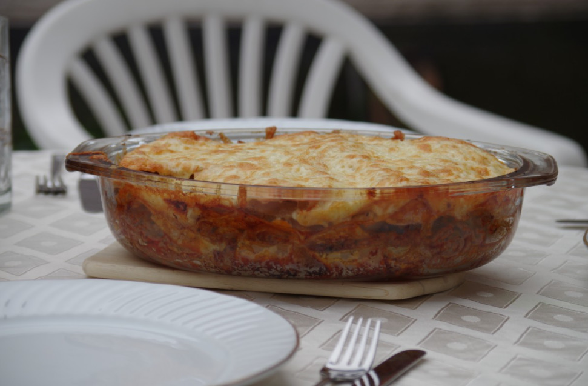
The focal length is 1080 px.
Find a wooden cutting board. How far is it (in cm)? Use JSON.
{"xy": [170, 276], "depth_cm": 80.3}
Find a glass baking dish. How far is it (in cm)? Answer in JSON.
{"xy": [309, 219], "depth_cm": 74.4}
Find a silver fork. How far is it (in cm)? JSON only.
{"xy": [352, 353], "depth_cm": 66.8}
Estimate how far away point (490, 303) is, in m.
0.781
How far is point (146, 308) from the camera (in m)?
0.685
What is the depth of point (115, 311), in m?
0.685
